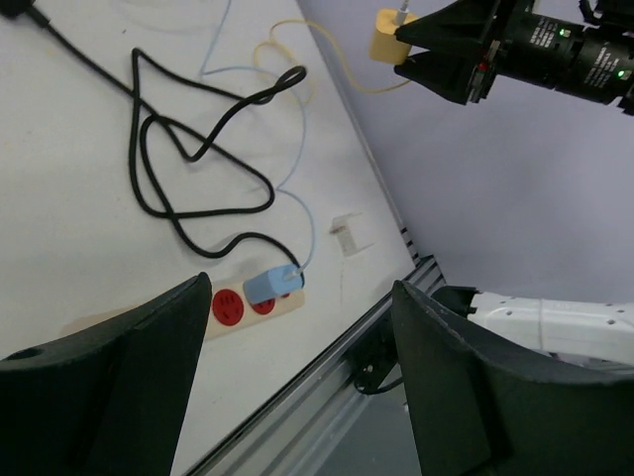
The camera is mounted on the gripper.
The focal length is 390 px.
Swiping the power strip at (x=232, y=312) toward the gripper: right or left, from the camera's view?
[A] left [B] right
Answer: [B] right
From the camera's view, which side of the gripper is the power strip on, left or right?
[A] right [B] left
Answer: [B] left
